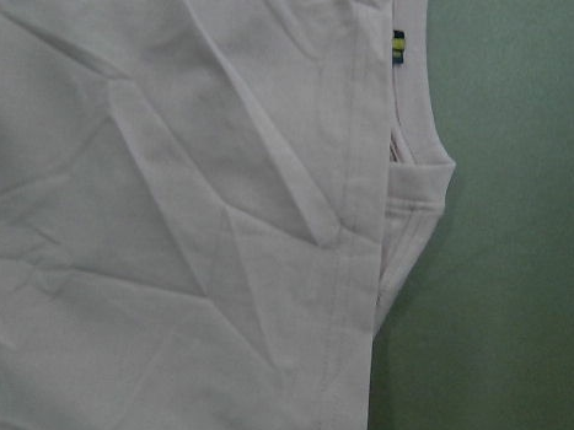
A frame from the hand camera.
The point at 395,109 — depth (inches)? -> 10.4 inches
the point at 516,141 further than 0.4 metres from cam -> no
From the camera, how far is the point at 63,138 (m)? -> 0.260 metres
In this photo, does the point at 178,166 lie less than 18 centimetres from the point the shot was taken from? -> no
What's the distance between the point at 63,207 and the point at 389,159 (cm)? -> 14.7 centimetres
